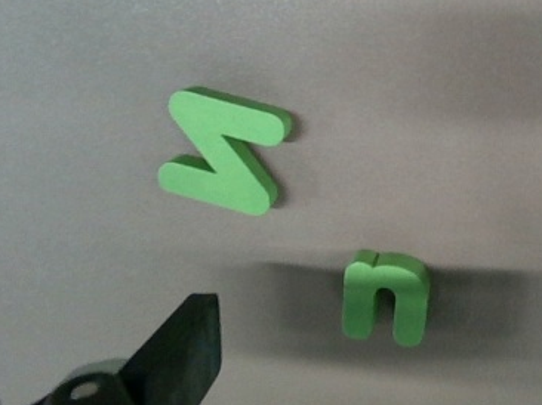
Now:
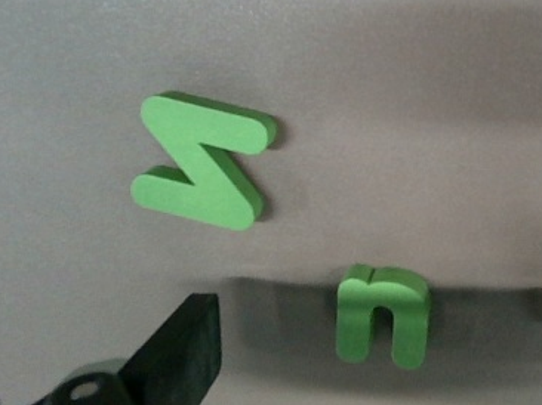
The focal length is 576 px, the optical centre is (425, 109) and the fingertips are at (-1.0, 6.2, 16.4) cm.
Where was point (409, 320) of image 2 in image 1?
[410, 301]
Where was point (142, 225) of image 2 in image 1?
[167, 208]
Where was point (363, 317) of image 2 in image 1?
[367, 297]
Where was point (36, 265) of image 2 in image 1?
[67, 243]
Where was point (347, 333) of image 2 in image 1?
[352, 312]
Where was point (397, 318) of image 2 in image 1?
[399, 299]
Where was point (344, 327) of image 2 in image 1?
[349, 306]
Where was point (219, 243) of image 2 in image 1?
[237, 227]
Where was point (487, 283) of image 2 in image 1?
[483, 268]
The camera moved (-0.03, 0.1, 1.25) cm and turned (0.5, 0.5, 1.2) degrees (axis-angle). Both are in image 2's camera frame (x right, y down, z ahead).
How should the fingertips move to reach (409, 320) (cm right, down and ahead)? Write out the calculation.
In image 1: (410, 301)
Lens distortion: small
With the camera's turn undone = (410, 301) rotated by (-0.5, -0.5, -1.2) degrees = (409, 307)
Parallax in y = 307 - 320 = -13 px
Pixels from centre = 307 - 109 = 198 px
Depth = (focal length · move down - pixels from centre · move ahead) / parallax = (576 · 0.1 - 198 · 1.25) / (-13) = (57.6 - 247.5) / (-13) = -189.9 / (-13) = 14.6 cm
Right of the camera = (x - centre x) · depth / focal length = (409 - 425) · 14.6 / 576 = -0.4 cm
Down from the camera = (y - centre y) · depth / focal length = (320 - 109) · 14.6 / 576 = 5.3 cm
From the fingertips = (right, down, depth) - fingertips = (-0.4, 5.3, 14.6) - (-1.0, 6.2, 16.4) = (0.6, -0.9, -1.8) cm
Between the fingers? yes
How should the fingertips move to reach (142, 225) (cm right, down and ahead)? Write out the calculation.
In image 1: (167, 208)
Lens distortion: small
With the camera's turn undone = (167, 208) rotated by (-0.5, -0.5, -1.2) degrees = (163, 219)
Parallax in x = 163 - 142 = 21 px
Pixels from centre = 163 - 425 = -262 px
Depth = (focal length · move right - pixels from centre · move ahead) / parallax = (576 · (-0.03) - (-262) · 1.25) / 21 = (-17.28 - (-327.5)) / 21 = 310.22 / 21 = 14.8 cm
Right of the camera = (x - centre x) · depth / focal length = (142 - 425) · 14.8 / 576 = -7.3 cm
Down from the camera = (y - centre y) · depth / focal length = (225 - 109) · 14.8 / 576 = 3.0 cm
From the fingertips = (right, down, depth) - fingertips = (-7.3, 3.0, 14.8) - (-1.0, 6.2, 16.4) = (-6.3, -3.2, -1.6) cm
Between the fingers? no
